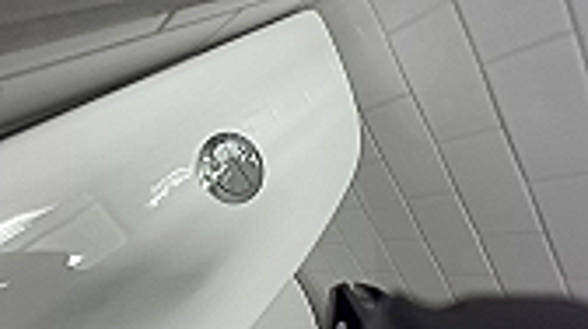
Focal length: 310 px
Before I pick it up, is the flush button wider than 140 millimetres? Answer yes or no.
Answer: No
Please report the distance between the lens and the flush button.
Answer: Approximately 256 millimetres
